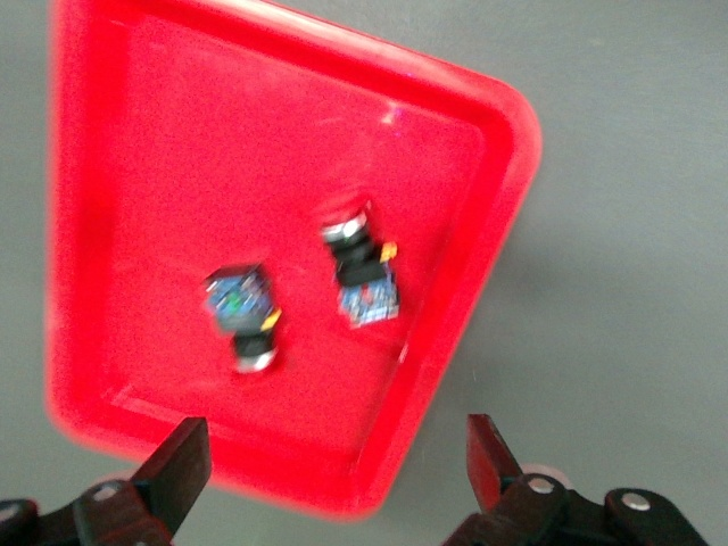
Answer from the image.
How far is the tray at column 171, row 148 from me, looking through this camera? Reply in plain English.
The camera sees the tray at column 171, row 148 at a depth of 27.5 centimeters.
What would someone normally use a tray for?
A tray is normally used for holding or carrying things.
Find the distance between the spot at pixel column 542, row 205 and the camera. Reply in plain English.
Relative to the camera, the spot at pixel column 542, row 205 sits at a depth of 27.0 centimeters.
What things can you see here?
A red tray, two small electronic parts, gripper fingers and a grey surface.
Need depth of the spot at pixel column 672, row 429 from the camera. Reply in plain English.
The depth of the spot at pixel column 672, row 429 is 32.1 centimeters.
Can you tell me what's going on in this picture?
Two small electronic parts with black cylindrical ends lie in a red tray on a grey surface, with dark gripper fingers at the bottom edge.
